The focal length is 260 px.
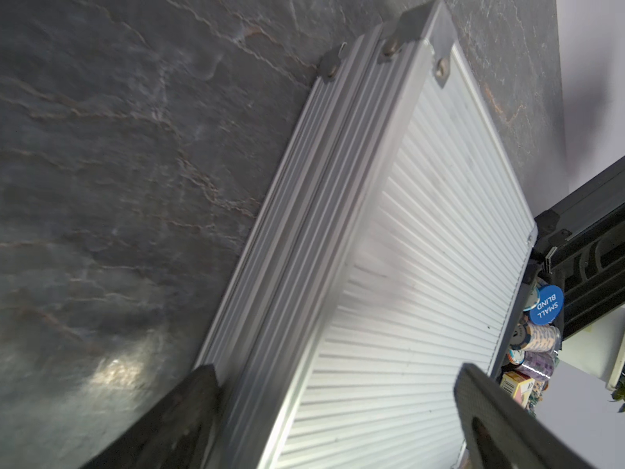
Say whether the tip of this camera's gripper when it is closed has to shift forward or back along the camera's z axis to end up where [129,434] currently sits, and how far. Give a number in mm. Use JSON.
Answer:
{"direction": "back", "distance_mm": 35}

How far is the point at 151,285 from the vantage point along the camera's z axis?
0.110m

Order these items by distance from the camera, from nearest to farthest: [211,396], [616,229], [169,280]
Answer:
[211,396] < [169,280] < [616,229]

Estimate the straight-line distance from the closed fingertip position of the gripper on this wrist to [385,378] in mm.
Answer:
37

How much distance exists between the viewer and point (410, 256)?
0.112 meters

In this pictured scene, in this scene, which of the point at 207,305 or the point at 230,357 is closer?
the point at 230,357

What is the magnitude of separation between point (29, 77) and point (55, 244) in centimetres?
4.7

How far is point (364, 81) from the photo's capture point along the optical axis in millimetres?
100

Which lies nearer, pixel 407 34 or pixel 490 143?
pixel 407 34

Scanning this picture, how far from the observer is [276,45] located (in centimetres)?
11.9

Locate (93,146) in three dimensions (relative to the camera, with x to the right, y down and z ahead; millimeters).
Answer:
(-72, -27, 92)

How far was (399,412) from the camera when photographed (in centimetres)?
13.3

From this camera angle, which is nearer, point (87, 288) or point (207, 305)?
point (87, 288)

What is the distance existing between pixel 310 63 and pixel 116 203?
4.03 inches

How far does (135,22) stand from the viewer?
0.092 meters

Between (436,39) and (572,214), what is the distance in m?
0.345

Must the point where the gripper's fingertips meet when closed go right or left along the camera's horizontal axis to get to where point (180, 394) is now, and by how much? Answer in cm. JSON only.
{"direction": "left", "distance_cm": 4.2}

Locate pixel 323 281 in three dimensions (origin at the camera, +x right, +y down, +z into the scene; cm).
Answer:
(0.4, 1.4, 8.2)

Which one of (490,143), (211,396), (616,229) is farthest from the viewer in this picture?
(616,229)

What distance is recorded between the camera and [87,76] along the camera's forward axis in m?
0.088

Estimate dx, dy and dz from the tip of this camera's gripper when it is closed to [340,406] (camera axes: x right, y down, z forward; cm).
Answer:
(0.4, 1.3, 0.7)

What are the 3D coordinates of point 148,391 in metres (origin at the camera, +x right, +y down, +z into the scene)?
(-0.069, 0.062, 0.117)

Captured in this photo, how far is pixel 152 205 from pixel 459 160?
0.441ft

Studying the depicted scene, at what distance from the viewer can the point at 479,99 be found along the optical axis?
12.1cm

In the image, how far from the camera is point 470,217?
0.461 feet

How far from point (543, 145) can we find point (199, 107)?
487 mm

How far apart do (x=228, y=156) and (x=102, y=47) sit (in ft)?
0.159
